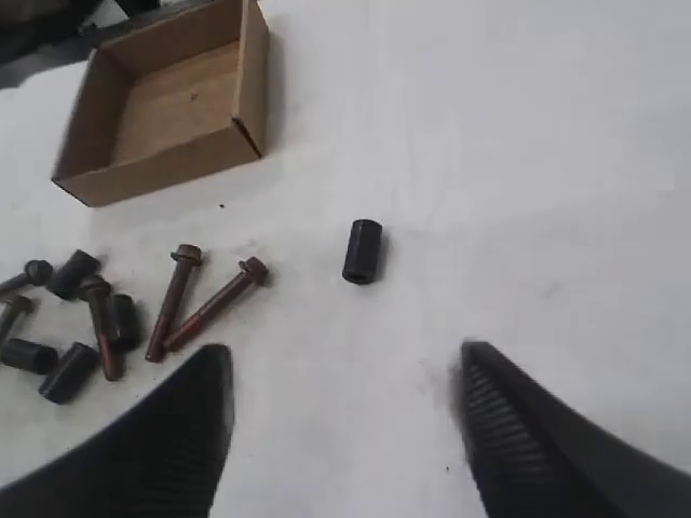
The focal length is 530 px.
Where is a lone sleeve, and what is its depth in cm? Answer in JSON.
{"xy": [364, 251], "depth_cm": 28.6}
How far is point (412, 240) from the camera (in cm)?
29.6
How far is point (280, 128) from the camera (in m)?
0.383
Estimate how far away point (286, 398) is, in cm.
27.5
